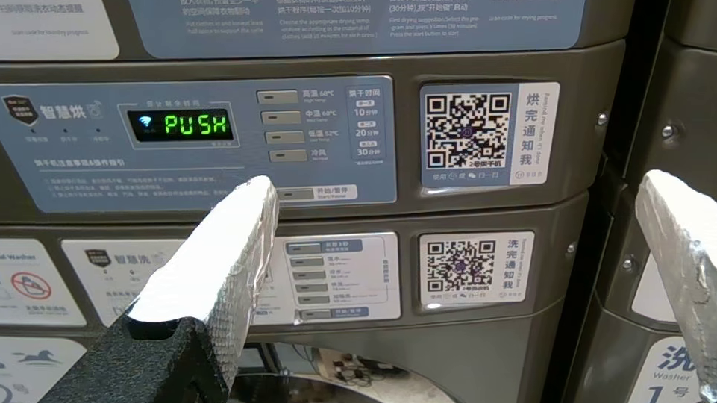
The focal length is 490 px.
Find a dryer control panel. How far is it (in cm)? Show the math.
Location: (186, 139)
Opposite edges: (5, 149), (393, 140)
Apparent size = √((393 − 5)² + (149 − 140)²) = 388 px
True size ≈ 27.9 cm
Depth = focal length × true size / apparent size = 490 × 27.9 / 388 = 35.2 cm
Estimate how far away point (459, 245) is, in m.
0.425
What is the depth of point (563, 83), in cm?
34.5
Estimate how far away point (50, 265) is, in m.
0.415
